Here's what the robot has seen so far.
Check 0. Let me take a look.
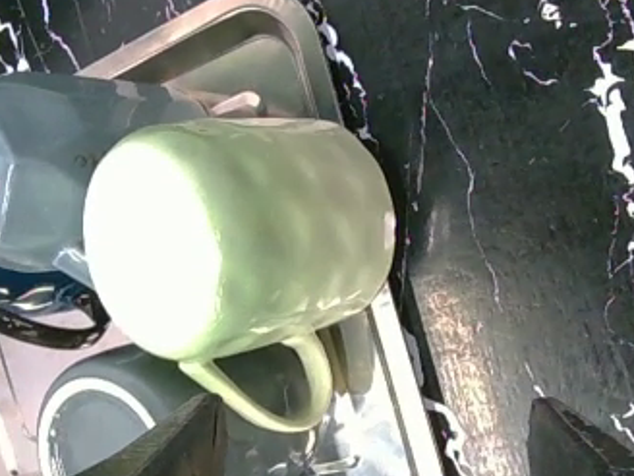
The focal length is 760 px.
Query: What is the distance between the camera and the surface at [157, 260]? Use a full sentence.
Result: The camera depth at the surface at [157, 260] is 25.9 centimeters.
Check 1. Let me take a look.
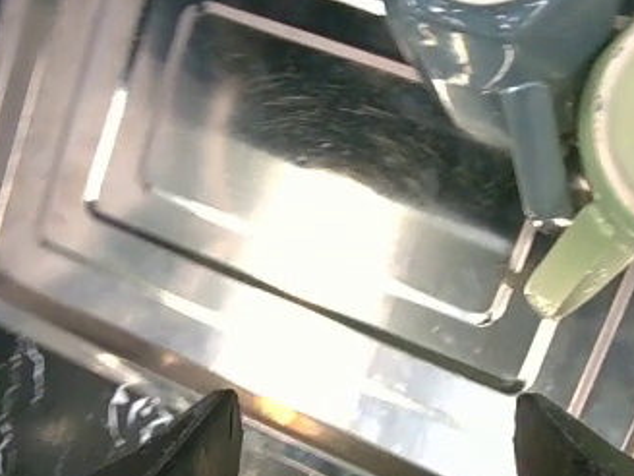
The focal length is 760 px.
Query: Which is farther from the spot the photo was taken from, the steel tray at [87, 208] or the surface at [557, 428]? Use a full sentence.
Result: For the steel tray at [87, 208] versus the surface at [557, 428], the deeper object is the steel tray at [87, 208].
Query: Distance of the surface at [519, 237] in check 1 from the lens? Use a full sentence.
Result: Seen from the camera, the surface at [519, 237] in check 1 lies at a depth of 30.3 centimeters.
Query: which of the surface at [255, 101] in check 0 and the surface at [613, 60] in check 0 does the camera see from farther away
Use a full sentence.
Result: Between the surface at [255, 101] in check 0 and the surface at [613, 60] in check 0, the greater distance from the camera belongs to the surface at [255, 101] in check 0.
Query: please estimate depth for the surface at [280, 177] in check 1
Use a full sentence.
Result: Looking through the camera, the surface at [280, 177] in check 1 is about 33.8 centimeters away.
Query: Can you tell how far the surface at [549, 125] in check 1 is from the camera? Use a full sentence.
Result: Relative to the camera, the surface at [549, 125] in check 1 sits at a depth of 22.4 centimeters.
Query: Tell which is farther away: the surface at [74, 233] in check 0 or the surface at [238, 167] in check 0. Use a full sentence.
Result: Between the surface at [238, 167] in check 0 and the surface at [74, 233] in check 0, the one that lies farther from the camera is the surface at [74, 233] in check 0.
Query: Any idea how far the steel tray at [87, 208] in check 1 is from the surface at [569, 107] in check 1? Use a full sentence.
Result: The distance of the steel tray at [87, 208] in check 1 from the surface at [569, 107] in check 1 is about 23.4 centimeters.
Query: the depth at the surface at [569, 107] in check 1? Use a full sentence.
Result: Relative to the camera, the surface at [569, 107] in check 1 sits at a depth of 22.8 centimeters.
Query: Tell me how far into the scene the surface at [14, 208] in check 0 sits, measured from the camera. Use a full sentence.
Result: Judging by eye, the surface at [14, 208] in check 0 is 28.0 centimeters from the camera.
